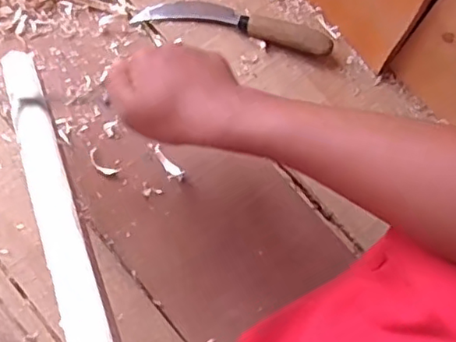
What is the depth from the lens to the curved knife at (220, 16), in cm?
62.6
